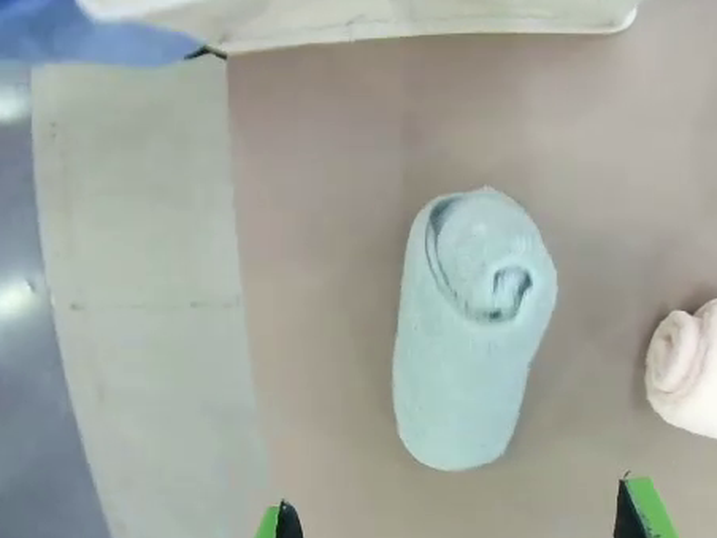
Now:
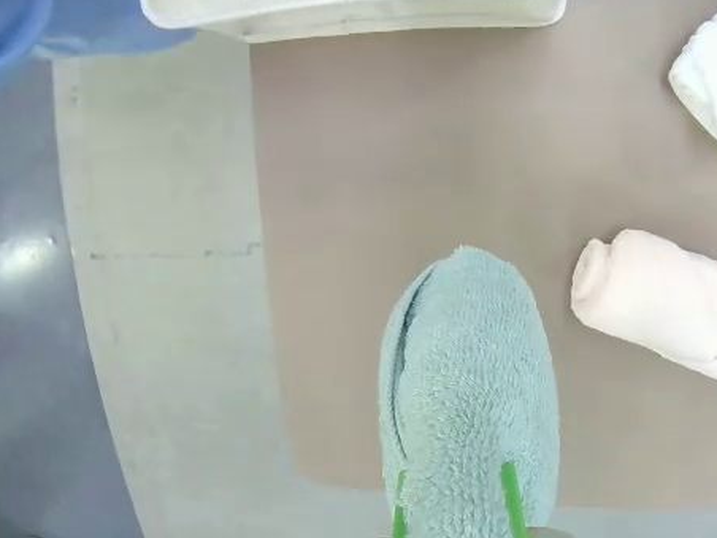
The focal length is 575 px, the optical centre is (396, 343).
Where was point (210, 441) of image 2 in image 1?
[202, 504]
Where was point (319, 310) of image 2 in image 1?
[321, 402]
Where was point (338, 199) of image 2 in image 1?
[343, 261]
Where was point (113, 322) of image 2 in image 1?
[96, 378]
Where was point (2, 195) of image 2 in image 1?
out of view
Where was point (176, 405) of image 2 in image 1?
[165, 465]
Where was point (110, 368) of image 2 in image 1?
[94, 426]
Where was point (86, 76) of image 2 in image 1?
[64, 114]
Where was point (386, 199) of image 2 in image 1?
[405, 261]
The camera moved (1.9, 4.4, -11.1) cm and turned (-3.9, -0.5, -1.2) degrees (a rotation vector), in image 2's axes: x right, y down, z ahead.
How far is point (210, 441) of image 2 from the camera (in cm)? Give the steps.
Match in image 1: (202, 504)
Lens distortion: too large to triangulate
Estimated depth ≈ 176.5 cm
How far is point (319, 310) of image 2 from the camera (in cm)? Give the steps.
Match in image 1: (321, 402)
Lens distortion: small
Without the rotation = (321, 402) rotated by (3.9, 0.5, 1.2) degrees = (326, 361)
Shift in y = 361 − 310 = 51 px
Pixels from centre = 361 − 343 = 18 px
Depth = (focal length × move down − pixels from centre × move ahead) ÷ shift = (575 × 4.4 − 18 × (-11.1)) ÷ 51 = (2530 − (-199.8)) ÷ 51 = 2729.8 ÷ 51 = 53.5 cm
